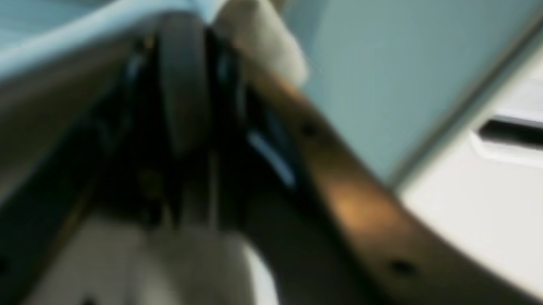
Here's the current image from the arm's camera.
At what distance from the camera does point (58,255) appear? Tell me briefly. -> Point (58,255) has a depth from the camera of 0.059 metres.
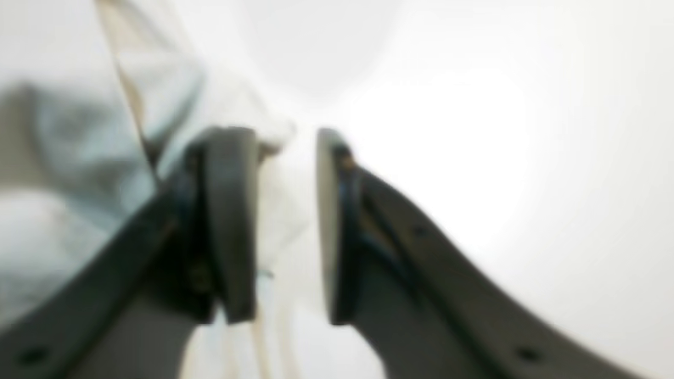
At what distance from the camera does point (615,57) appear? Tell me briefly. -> Point (615,57) has a depth from the camera of 0.288 metres.
